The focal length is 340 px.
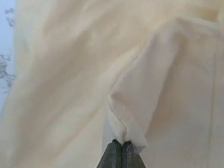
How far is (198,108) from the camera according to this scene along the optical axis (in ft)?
0.675

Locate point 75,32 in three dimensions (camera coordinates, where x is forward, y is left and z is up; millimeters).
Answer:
(195, 21, 29)

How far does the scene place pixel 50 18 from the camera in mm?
193

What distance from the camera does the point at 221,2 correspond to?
17.9 centimetres

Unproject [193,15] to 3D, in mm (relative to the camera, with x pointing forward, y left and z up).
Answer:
(186, -45, 37)

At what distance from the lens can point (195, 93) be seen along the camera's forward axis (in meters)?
0.202

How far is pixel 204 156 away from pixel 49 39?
0.126 meters

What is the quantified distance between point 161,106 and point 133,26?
5.2 centimetres

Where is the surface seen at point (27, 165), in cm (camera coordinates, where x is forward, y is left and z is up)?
(25.8, 6.6, -6.3)

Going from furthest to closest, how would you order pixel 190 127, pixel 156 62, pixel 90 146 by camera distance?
1. pixel 90 146
2. pixel 190 127
3. pixel 156 62

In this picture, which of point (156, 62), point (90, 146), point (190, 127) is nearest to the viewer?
point (156, 62)

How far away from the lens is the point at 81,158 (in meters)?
0.245

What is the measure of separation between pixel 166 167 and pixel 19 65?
0.120 meters

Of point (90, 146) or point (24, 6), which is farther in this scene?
point (90, 146)

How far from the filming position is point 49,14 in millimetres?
193

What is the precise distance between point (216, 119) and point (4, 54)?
150 millimetres

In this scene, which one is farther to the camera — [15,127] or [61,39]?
[15,127]

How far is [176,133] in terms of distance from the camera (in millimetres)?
216

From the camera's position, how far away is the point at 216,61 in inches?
7.43

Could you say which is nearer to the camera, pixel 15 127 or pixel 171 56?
pixel 171 56

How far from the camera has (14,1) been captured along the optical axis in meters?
0.217

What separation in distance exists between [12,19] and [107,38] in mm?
68
